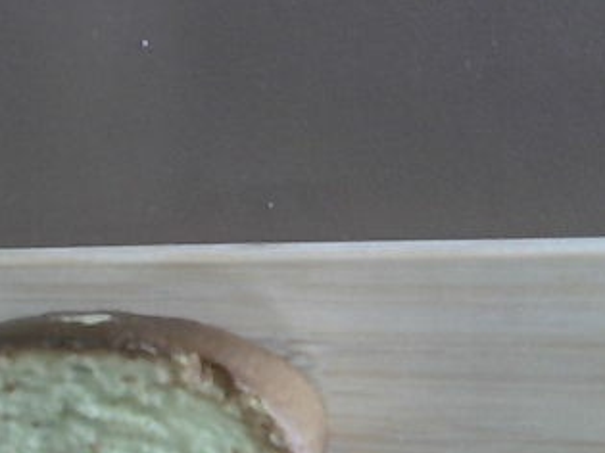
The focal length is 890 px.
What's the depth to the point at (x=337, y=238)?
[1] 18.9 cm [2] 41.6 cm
[1]
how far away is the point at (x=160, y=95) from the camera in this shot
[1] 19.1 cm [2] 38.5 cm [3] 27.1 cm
[1]
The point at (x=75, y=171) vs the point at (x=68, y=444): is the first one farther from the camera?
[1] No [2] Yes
[2]
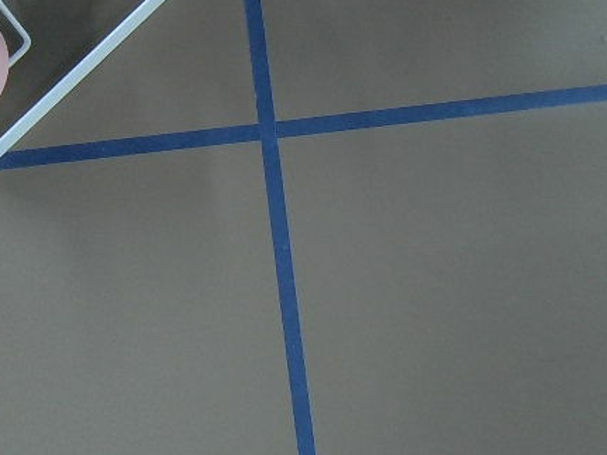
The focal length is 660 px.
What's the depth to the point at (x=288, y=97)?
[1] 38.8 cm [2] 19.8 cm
[1]
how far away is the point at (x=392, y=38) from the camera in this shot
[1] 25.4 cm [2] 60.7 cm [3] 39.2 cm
[3]
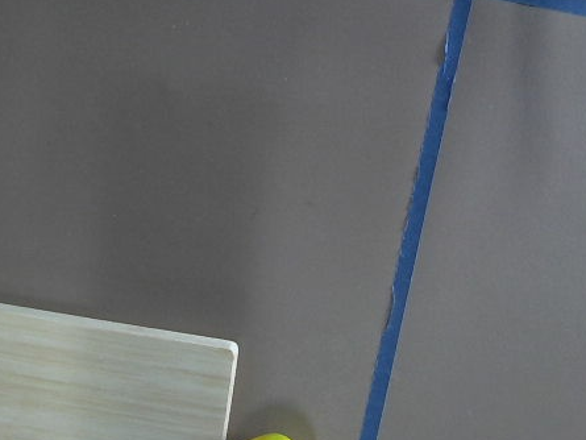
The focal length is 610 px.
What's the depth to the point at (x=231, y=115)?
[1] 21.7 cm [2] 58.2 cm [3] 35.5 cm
[3]
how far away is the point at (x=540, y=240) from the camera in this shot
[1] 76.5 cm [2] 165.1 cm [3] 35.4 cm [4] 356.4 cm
[3]
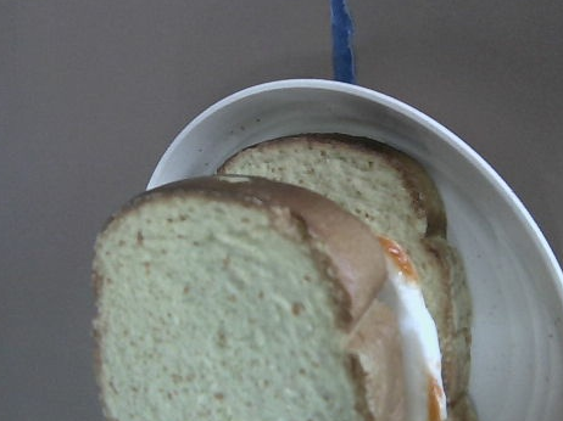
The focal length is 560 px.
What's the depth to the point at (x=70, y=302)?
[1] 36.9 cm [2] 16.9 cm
[1]
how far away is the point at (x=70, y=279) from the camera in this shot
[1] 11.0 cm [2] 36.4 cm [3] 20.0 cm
[2]
